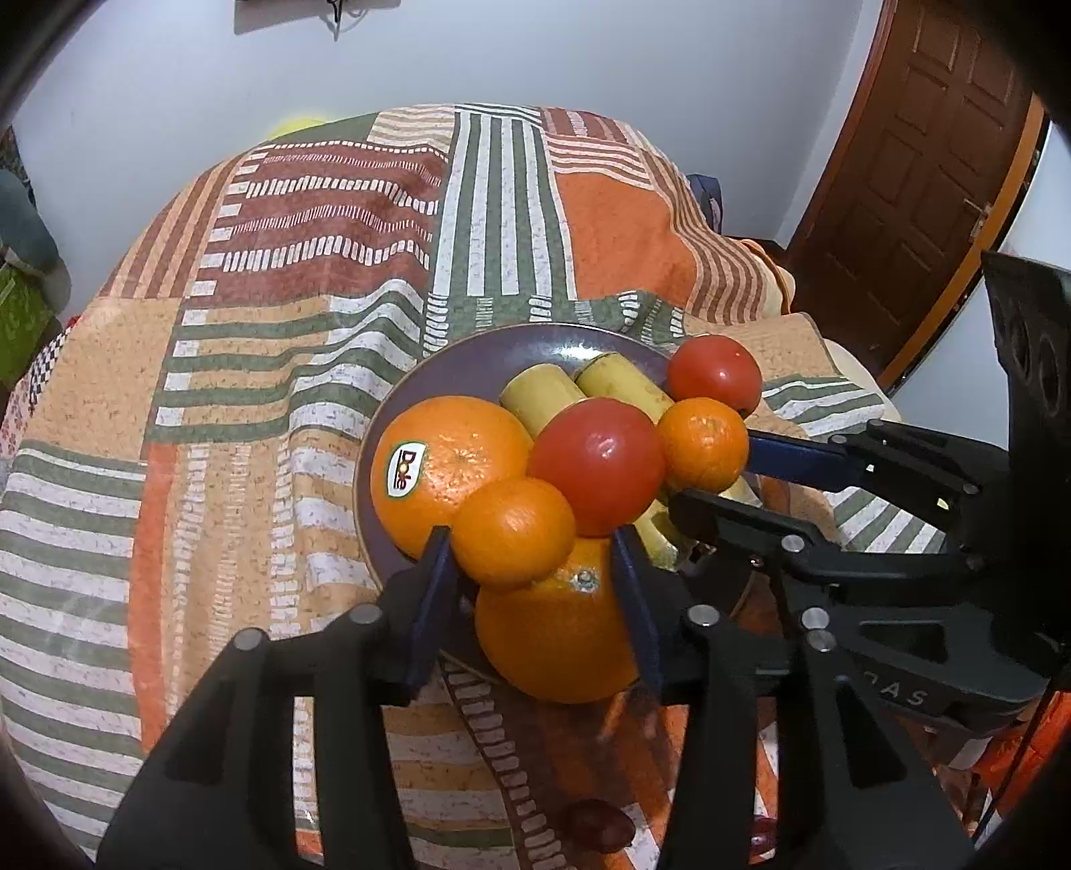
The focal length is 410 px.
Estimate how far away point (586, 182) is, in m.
0.351
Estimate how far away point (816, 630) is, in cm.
6.5
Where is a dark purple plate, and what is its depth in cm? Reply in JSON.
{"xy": [469, 355], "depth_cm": 22.4}
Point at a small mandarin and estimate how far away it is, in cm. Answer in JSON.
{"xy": [513, 533], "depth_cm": 10.0}
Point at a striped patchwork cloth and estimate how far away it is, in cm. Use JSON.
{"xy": [335, 268], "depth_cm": 23.2}
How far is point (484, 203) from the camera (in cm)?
30.7
